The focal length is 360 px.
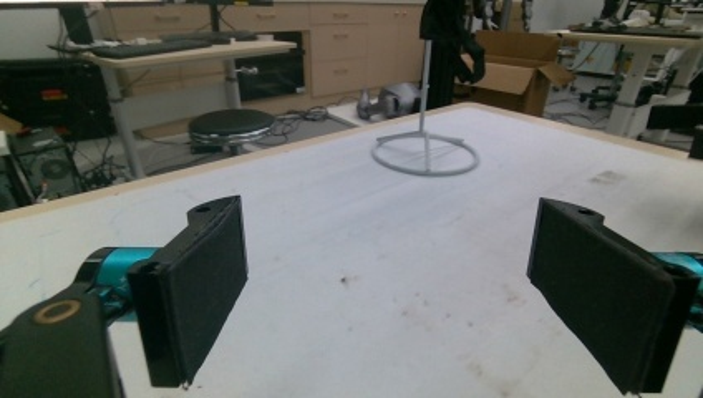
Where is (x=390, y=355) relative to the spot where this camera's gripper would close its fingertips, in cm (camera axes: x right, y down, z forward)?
(1.3, 8.2, 9.1)

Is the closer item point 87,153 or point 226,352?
point 226,352

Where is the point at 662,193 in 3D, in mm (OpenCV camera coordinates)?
(334, -6, 384)

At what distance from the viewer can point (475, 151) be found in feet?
1.567

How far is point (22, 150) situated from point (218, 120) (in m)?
0.697

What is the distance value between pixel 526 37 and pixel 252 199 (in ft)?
7.174

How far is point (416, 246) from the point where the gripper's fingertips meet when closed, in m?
0.191

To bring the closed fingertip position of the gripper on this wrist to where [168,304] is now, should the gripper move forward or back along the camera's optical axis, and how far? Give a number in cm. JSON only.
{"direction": "back", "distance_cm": 5.0}

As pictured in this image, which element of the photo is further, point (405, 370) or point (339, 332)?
point (339, 332)

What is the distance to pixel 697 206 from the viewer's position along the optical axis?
14.20 inches

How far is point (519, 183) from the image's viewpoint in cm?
40.2

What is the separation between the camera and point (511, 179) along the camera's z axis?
0.410m

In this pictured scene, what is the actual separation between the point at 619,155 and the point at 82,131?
8.910ft

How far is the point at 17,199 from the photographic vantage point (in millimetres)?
1145

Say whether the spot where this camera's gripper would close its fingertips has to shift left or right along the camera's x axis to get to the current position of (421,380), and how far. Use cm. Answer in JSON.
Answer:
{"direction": "right", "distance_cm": 2.8}

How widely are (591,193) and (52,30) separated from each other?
3.005 metres

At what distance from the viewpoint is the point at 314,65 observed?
282.9cm

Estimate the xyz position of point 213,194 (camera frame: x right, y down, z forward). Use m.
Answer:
(-0.143, -0.004, 0.371)

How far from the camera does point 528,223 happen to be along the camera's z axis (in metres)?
0.328

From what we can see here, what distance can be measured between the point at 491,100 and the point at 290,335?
209.7 cm

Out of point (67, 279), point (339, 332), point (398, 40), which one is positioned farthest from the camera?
point (398, 40)

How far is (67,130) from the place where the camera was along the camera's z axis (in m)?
2.183

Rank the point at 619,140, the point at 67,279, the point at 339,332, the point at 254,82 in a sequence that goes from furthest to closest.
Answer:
the point at 254,82 > the point at 619,140 > the point at 67,279 > the point at 339,332

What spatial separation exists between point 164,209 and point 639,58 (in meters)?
2.052

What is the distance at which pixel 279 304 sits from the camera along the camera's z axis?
23.8 cm

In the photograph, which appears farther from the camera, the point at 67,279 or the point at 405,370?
the point at 67,279

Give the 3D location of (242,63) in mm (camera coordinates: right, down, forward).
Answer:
(-749, -931, 2470)
